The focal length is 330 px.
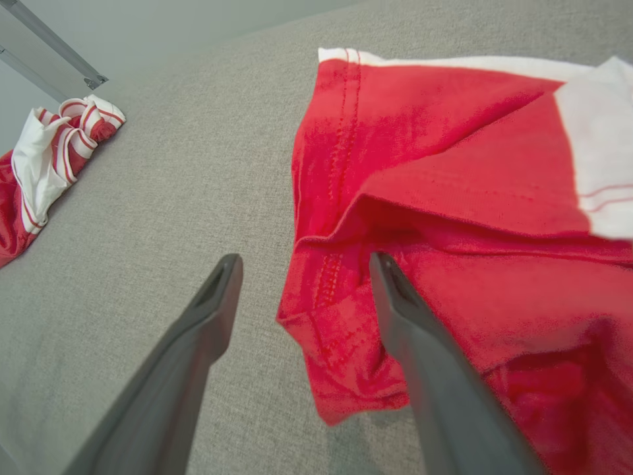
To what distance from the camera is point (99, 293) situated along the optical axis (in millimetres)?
241

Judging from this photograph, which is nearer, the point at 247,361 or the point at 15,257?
the point at 247,361

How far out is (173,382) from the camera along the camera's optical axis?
0.211 ft

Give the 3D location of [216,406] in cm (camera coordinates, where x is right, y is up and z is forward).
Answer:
(-5.2, -8.8, 16.6)

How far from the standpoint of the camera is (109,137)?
0.338 m

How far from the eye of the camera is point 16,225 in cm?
31.9

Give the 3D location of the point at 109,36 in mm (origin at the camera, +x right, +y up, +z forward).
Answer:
(-459, 449, 679)

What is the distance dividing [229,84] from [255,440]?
27.3 centimetres

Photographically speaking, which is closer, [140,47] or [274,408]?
[274,408]

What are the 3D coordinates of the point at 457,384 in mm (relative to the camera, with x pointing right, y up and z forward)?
(27, -29, 65)

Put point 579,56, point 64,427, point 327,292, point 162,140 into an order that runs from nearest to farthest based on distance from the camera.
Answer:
1. point 327,292
2. point 579,56
3. point 64,427
4. point 162,140

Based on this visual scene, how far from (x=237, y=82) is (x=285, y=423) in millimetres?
265

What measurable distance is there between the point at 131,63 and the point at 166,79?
0.544 metres

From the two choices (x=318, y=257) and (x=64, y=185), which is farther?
(x=64, y=185)

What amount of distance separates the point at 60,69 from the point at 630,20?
103.5cm

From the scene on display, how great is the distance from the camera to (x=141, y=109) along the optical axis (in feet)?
1.103

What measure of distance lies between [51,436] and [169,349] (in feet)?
0.783

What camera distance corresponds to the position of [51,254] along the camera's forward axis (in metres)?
0.295

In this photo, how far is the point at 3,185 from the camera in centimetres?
32.1

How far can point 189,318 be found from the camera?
80mm

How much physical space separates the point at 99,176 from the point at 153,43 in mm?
531

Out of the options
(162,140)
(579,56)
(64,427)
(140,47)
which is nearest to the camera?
(579,56)

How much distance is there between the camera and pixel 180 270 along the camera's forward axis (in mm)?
213
